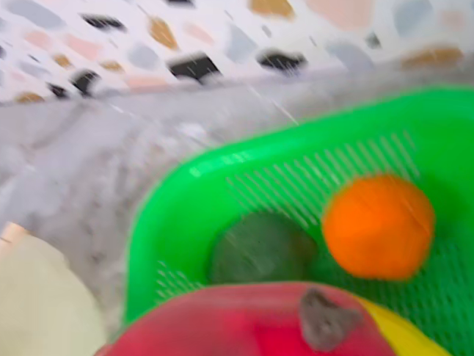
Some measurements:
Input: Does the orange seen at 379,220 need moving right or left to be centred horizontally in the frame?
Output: left
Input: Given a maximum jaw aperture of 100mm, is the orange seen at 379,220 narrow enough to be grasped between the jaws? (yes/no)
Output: yes
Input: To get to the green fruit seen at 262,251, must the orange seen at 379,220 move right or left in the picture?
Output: left
